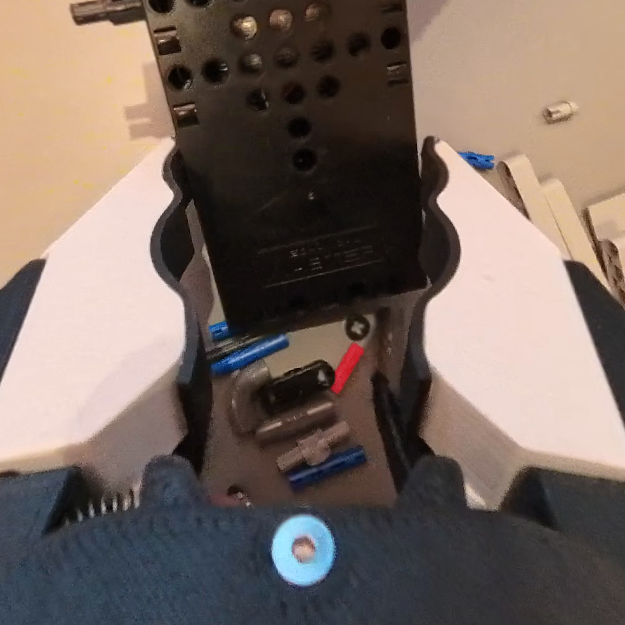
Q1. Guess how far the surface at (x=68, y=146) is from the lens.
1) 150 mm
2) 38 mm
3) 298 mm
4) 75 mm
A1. 1)

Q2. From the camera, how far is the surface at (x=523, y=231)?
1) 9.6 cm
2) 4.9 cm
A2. 1)

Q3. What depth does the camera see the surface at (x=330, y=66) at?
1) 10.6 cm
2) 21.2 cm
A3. 1)

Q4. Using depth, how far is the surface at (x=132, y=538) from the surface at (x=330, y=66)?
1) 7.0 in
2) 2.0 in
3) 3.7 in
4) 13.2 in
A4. 3)

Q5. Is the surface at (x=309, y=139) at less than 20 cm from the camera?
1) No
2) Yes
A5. 2)

